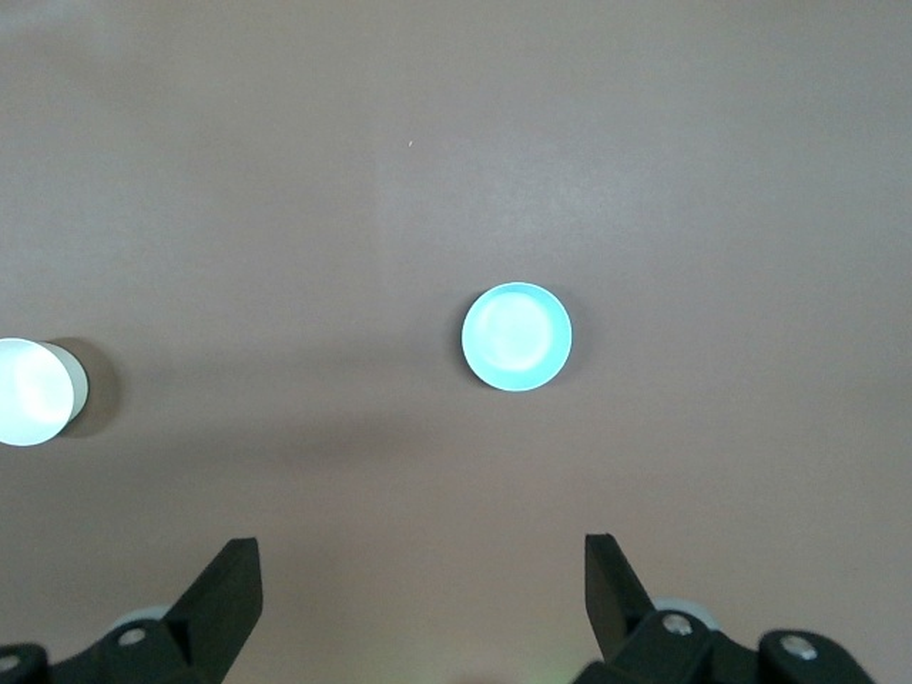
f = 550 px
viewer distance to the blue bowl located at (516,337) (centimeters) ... 64.0
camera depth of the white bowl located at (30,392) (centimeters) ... 61.0
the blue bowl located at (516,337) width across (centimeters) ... 12.5
